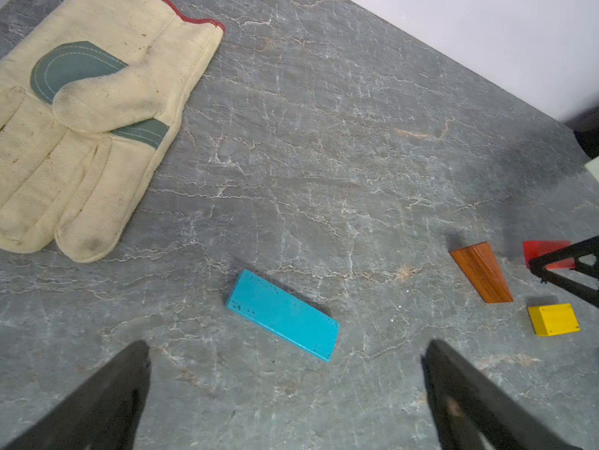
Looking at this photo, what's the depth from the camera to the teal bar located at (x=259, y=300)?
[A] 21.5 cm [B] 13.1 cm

[A] 21.5 cm

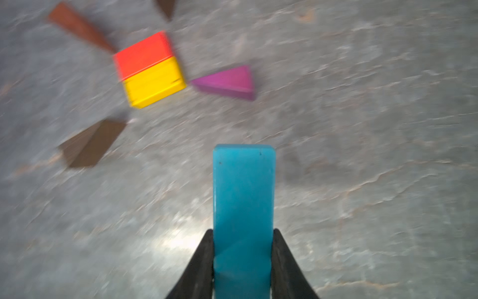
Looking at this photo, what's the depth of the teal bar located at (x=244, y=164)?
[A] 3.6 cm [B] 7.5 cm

[B] 7.5 cm

